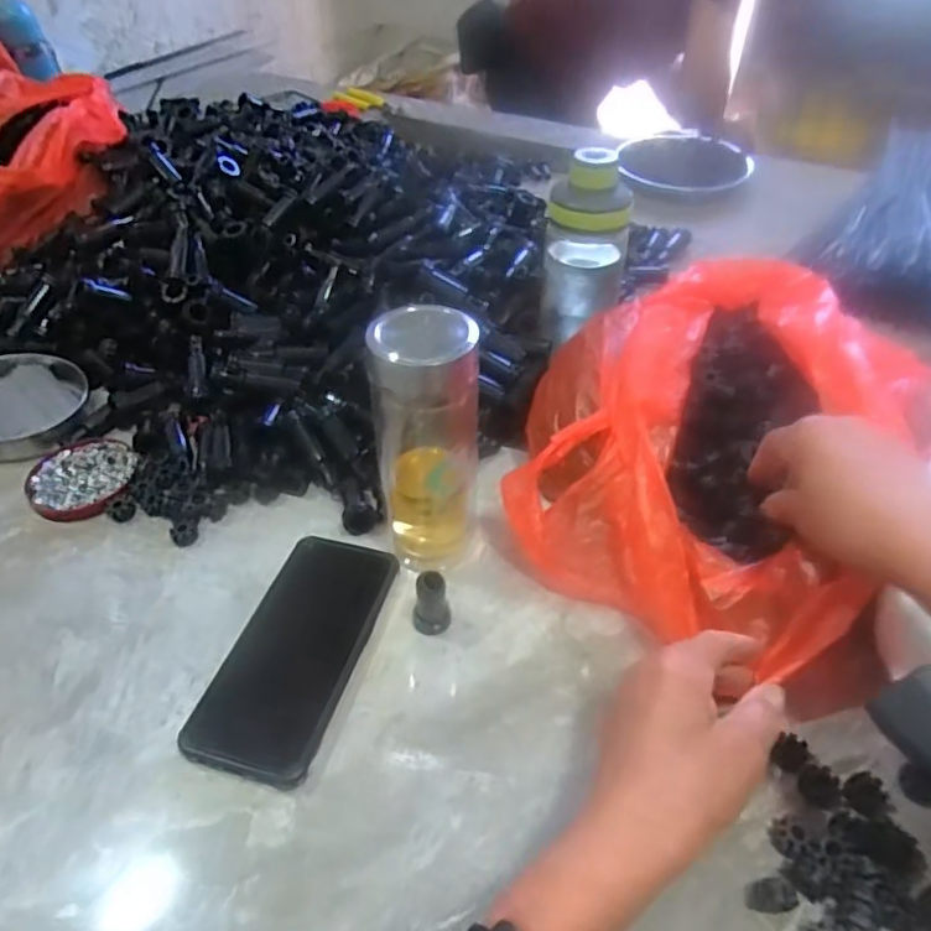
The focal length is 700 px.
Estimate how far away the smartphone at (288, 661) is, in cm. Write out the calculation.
Edges: (341, 541), (232, 772)
Actual size across the view ≈ 16.1 cm
Size in the image = √((341 − 232)² + (772 − 541)²) = 255 px
Depth = focal length × actual size / size in the image = 700 × 16.1 / 255 = 44.2 cm
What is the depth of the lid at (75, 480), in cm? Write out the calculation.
Edges: (26, 497), (140, 459)
Actual size across the view ≈ 9.5 cm
Size in the image = √((140 − 26)² + (497 − 459)²) = 120 px
Depth = focal length × actual size / size in the image = 700 × 9.5 / 120 = 55.4 cm
